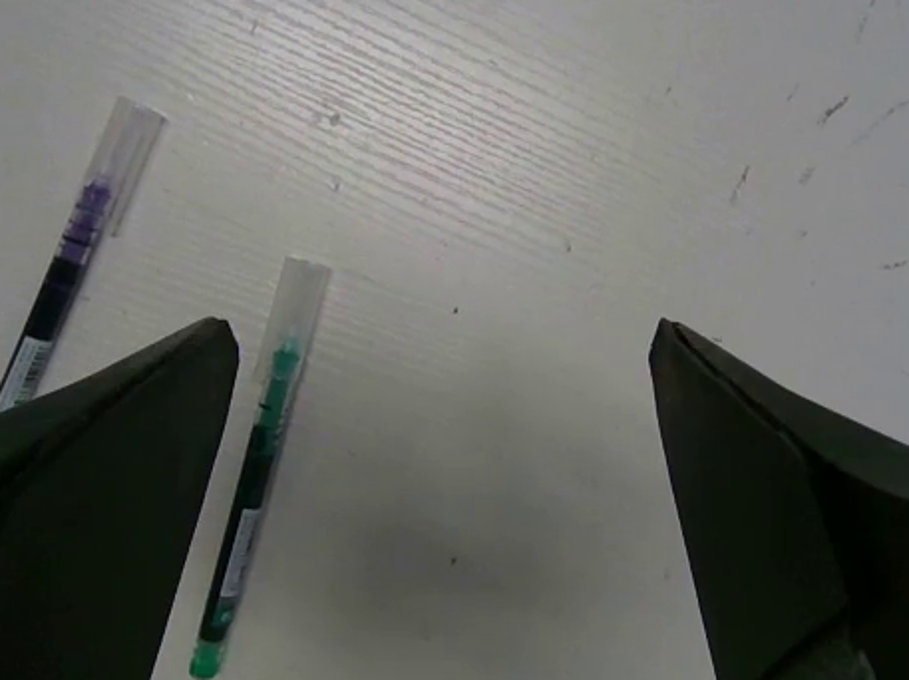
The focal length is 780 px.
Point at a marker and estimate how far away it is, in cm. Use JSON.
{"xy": [301, 289], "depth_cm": 26.3}
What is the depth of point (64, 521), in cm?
8.8
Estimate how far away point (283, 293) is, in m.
0.26
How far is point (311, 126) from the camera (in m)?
0.26
